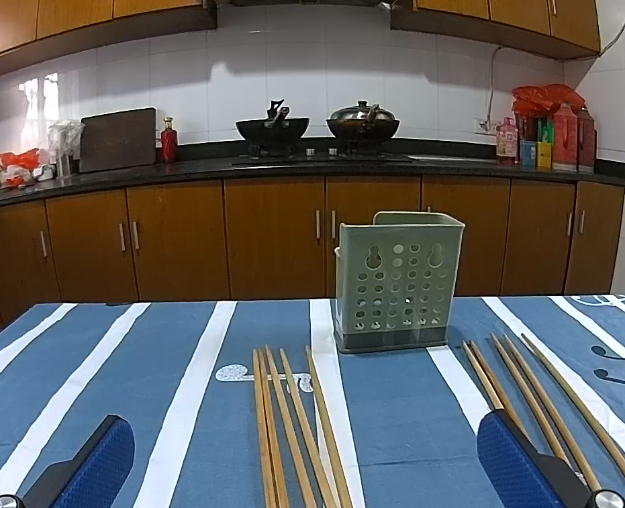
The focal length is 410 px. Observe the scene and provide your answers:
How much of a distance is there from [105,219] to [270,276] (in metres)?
0.70

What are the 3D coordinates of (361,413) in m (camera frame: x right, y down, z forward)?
(0.043, 0.137, 0.339)

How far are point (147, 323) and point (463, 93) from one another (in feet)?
6.83

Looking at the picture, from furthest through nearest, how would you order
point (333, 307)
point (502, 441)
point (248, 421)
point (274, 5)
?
point (274, 5), point (333, 307), point (248, 421), point (502, 441)

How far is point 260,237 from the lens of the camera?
61.33 inches

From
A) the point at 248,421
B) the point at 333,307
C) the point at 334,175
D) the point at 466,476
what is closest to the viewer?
the point at 466,476

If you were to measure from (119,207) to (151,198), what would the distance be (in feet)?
0.45

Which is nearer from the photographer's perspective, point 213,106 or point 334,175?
point 334,175

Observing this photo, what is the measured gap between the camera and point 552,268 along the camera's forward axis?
172.1cm

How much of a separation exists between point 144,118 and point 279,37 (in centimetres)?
78.0

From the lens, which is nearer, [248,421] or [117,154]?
[248,421]

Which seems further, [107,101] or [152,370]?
[107,101]

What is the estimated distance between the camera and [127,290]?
1553 millimetres

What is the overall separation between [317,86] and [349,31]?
1.146 ft

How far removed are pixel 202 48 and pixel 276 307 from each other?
1.78m

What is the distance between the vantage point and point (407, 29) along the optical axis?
6.246 feet

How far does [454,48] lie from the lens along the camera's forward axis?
1.97m

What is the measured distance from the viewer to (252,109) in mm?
1961

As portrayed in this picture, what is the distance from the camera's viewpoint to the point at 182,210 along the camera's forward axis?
149.8 centimetres

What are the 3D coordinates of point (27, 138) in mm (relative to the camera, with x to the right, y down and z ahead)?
(-1563, -687, 1846)

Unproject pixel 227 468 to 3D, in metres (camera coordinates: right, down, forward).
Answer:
(-0.063, 0.155, 0.269)

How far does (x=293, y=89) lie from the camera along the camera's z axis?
195.6 cm

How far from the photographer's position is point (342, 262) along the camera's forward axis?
1.392ft
